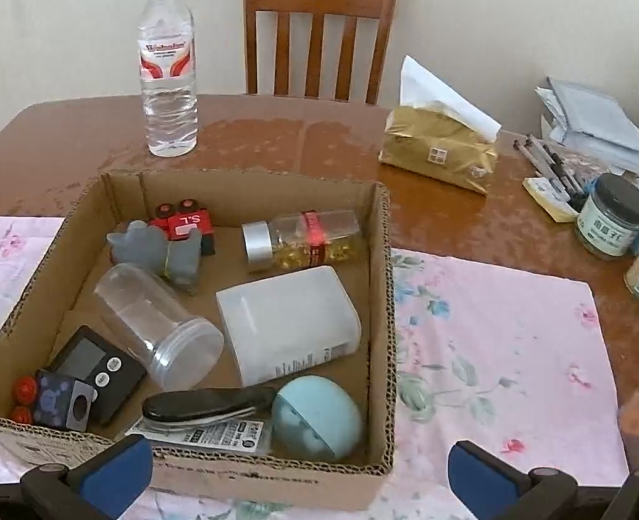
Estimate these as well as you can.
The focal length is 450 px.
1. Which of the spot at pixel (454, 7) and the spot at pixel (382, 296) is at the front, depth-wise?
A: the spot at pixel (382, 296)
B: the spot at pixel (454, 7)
A
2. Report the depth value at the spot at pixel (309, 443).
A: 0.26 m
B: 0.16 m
A
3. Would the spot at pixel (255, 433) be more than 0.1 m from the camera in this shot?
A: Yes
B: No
A
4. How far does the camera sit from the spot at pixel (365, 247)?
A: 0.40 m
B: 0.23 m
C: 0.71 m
A
